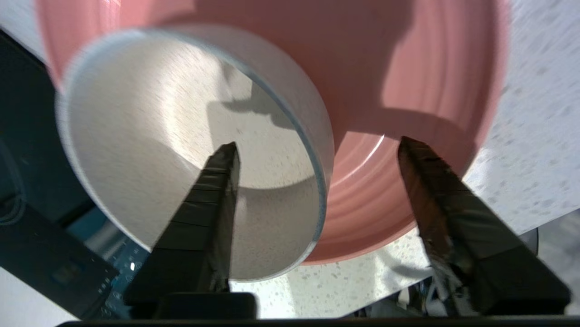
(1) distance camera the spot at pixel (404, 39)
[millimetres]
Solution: 123
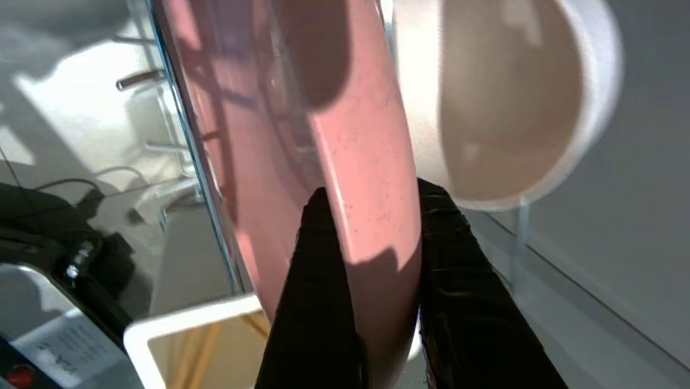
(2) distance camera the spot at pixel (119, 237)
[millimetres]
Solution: 740
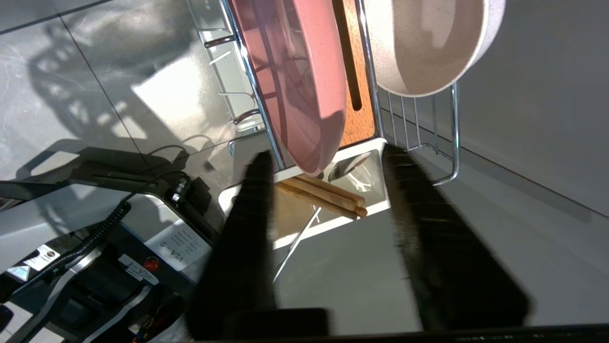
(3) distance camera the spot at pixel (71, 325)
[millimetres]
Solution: 708
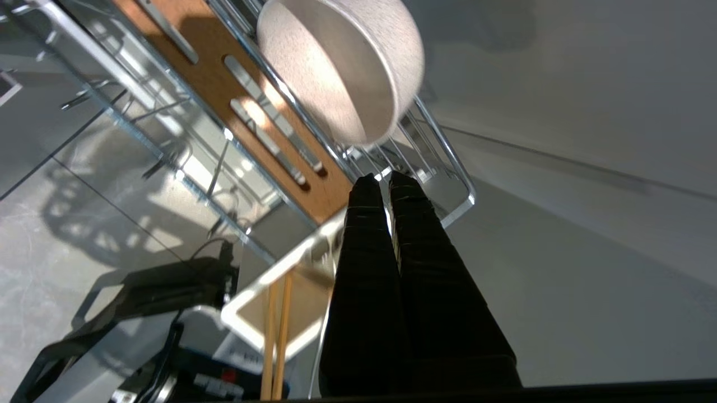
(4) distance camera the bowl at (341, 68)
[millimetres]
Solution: 286
